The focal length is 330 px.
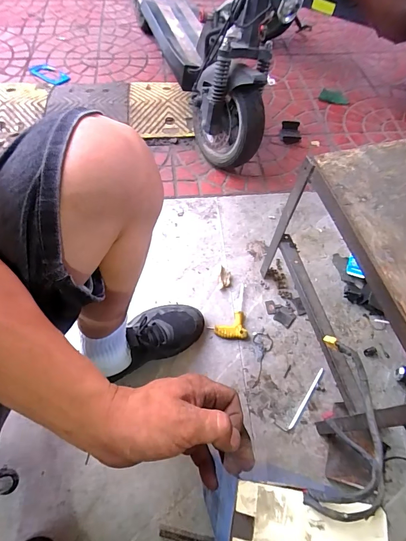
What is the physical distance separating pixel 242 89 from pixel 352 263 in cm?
48.1

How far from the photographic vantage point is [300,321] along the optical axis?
0.745m

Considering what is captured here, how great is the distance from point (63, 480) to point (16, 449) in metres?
0.104

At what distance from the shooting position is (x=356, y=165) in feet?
1.507

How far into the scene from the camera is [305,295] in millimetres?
591

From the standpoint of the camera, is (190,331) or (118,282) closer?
(118,282)

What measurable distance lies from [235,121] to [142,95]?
38.1cm

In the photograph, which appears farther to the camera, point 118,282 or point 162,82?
point 162,82

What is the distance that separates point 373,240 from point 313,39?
55.43 inches

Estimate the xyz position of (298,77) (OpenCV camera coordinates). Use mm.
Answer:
(364, -736, 1255)

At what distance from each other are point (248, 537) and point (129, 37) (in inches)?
63.26

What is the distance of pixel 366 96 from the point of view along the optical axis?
3.895 ft

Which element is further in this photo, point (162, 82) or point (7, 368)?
point (162, 82)

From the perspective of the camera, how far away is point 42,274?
30.6 cm

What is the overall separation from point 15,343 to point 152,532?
0.498 metres

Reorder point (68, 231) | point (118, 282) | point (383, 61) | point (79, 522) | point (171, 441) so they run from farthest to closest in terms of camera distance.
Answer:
point (383, 61)
point (79, 522)
point (118, 282)
point (68, 231)
point (171, 441)

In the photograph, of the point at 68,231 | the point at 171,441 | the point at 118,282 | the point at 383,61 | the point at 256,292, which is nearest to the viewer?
the point at 171,441

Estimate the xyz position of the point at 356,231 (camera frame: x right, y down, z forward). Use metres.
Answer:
(0.193, -0.049, 0.416)

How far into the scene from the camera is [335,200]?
438mm

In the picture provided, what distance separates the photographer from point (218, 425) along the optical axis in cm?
27.0

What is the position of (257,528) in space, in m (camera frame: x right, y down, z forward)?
(0.045, 0.211, 0.271)

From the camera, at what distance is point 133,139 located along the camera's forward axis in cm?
29.9

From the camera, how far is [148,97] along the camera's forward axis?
1.074m
